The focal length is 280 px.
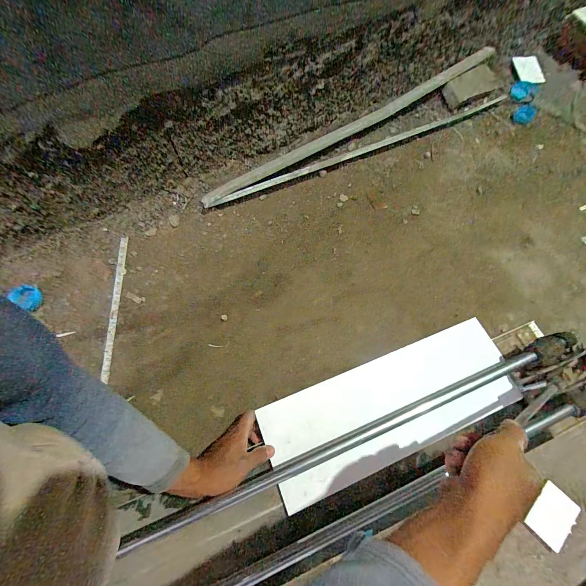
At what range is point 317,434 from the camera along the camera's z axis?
19.99 inches

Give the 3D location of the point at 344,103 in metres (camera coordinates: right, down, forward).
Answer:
(0.150, -0.559, 0.830)

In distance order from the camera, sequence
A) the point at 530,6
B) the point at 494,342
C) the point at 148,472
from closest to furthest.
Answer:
the point at 148,472 → the point at 494,342 → the point at 530,6

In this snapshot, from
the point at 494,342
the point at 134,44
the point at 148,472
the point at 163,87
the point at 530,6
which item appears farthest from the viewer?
the point at 530,6

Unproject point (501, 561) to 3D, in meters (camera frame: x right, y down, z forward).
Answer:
(0.369, 0.475, 0.499)

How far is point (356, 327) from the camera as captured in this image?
645 millimetres

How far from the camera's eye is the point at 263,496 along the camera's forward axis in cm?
48.9

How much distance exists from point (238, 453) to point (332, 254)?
0.492 m

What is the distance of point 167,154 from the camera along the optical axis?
66.1cm

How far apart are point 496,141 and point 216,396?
3.808 feet

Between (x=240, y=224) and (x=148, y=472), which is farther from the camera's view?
(x=240, y=224)

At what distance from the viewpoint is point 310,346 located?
62.6 cm

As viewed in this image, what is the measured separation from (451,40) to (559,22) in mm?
545

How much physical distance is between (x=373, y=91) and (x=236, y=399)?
94.9cm

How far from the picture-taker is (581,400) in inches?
19.33

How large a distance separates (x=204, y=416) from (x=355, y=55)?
3.049 feet

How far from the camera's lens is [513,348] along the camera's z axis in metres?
0.600

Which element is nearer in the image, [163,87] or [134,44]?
[134,44]

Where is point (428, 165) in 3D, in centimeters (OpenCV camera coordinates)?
(42.7, -40.2, 88.7)

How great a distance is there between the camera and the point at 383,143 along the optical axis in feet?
2.836

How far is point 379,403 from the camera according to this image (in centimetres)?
52.7

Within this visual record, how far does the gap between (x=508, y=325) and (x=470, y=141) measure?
64.4cm

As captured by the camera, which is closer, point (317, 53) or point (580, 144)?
point (317, 53)
